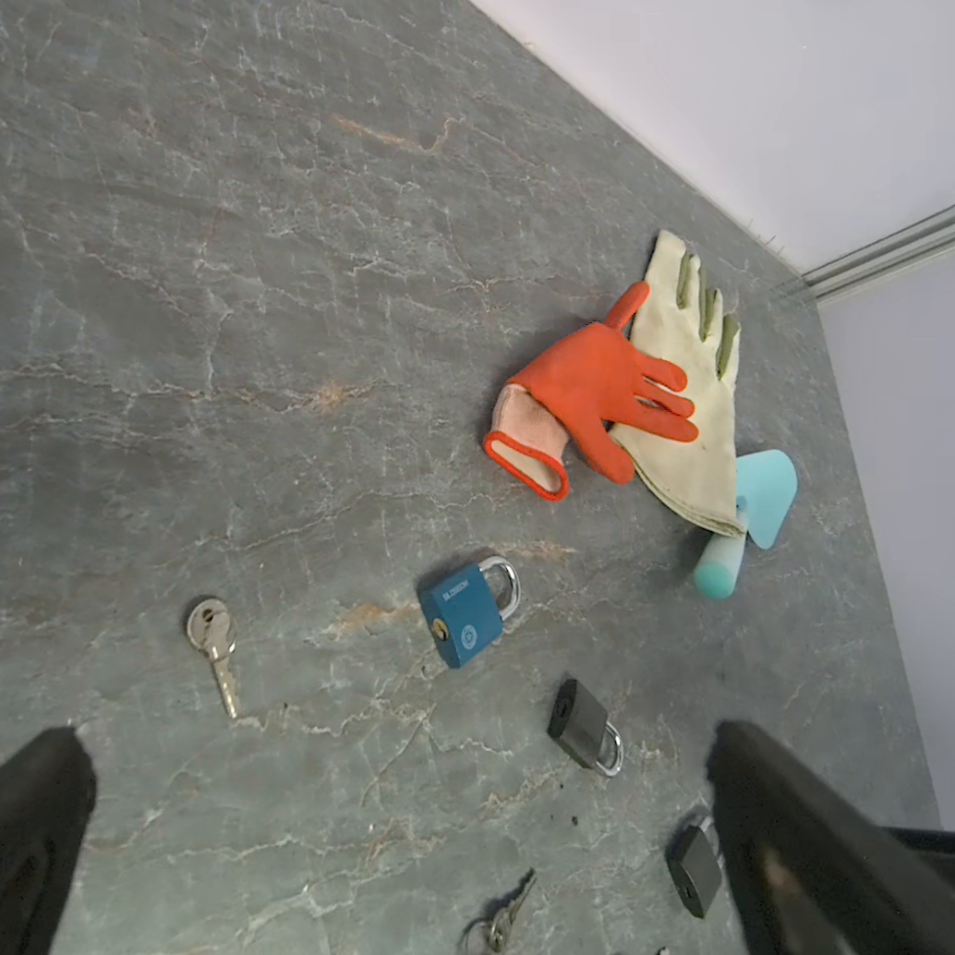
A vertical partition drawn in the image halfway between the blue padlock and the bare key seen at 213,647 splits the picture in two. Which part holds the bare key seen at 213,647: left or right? left
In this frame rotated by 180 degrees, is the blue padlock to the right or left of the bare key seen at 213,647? left
